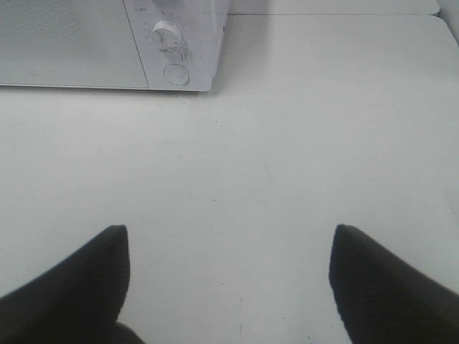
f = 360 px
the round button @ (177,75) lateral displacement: 6.4cm to the left
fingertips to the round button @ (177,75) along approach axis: 41.4cm
